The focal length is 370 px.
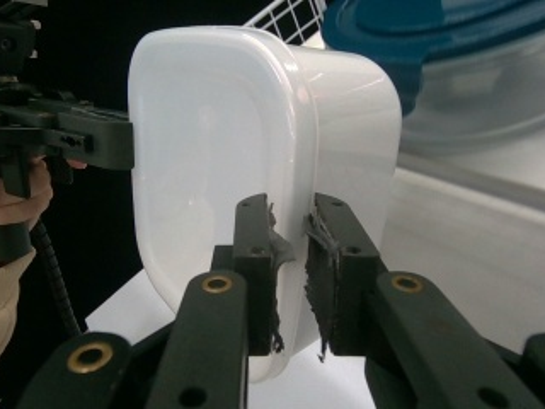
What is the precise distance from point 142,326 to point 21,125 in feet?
1.216

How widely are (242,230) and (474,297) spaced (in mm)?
321

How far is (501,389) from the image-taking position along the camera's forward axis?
4.7 centimetres

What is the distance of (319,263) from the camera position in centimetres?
8.9

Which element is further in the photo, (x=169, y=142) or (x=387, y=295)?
(x=169, y=142)

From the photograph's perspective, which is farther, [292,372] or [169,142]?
[292,372]

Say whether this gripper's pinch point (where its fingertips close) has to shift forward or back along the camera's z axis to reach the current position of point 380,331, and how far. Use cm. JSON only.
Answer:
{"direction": "back", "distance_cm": 4.3}

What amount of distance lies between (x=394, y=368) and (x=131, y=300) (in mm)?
528

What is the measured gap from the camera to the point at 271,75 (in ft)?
0.319

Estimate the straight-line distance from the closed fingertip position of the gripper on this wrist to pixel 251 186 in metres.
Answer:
0.023

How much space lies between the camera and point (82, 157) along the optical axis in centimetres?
18.1

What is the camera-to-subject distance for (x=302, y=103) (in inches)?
3.75

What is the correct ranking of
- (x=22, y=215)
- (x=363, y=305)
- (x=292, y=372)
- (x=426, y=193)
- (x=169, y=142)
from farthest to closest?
(x=426, y=193) > (x=292, y=372) > (x=22, y=215) > (x=169, y=142) > (x=363, y=305)

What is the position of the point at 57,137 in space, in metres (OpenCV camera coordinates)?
(-0.105, -0.033, 0.176)

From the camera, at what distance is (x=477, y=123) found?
0.198 metres

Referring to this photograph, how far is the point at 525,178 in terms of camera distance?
17.3 cm

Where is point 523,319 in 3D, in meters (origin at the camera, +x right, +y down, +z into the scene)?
(0.204, 0.093, 0.306)

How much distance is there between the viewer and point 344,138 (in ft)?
0.408

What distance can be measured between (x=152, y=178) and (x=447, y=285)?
29.2 centimetres

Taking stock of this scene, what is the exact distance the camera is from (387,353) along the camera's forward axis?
67 millimetres

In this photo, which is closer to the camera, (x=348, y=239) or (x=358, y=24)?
(x=348, y=239)

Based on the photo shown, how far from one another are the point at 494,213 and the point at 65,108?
39.0 cm

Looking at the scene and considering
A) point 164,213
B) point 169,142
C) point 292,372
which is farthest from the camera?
point 292,372

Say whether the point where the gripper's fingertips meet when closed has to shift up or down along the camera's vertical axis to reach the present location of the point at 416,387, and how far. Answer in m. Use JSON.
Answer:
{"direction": "down", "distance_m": 0.019}

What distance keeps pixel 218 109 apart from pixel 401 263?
0.312 metres

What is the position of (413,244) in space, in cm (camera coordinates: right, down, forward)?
(14.8, 4.2, 39.5)

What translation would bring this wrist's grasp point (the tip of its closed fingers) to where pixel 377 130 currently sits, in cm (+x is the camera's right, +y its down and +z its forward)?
(3.5, -3.4, 2.9)
